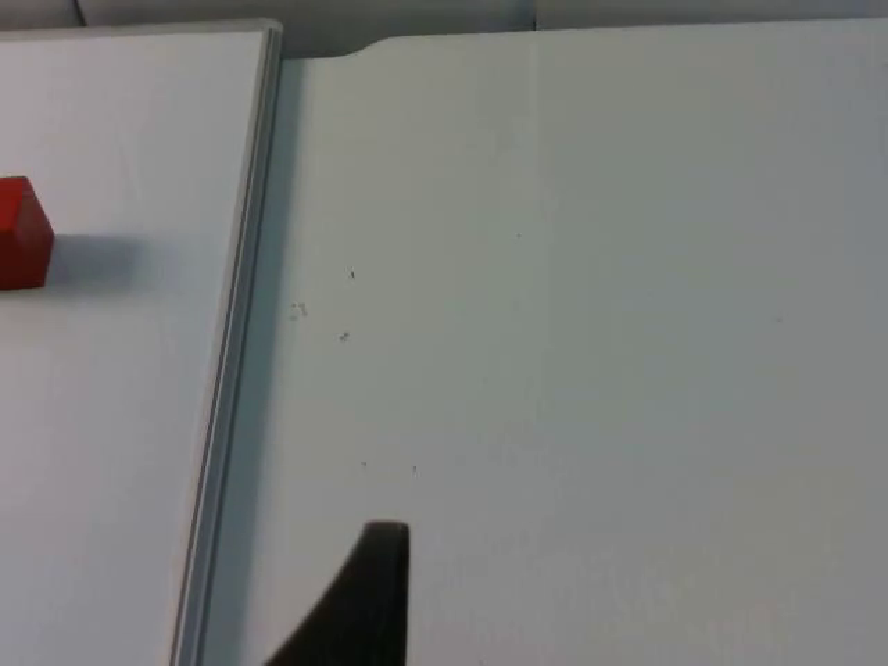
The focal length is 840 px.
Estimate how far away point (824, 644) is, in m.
0.380
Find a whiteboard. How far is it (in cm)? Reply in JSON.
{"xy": [131, 128], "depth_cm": 63.5}
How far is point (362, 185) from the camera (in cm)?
59.6
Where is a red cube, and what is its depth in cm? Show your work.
Pixel: (25, 232)
Edges: (27, 178), (27, 287)
Apparent size = 287 - 178 = 109 px
True size: about 6.7 cm
Depth = focal length * true size / apparent size = 840 * 6.7 / 109 = 51.6 cm
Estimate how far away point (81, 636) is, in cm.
39.0
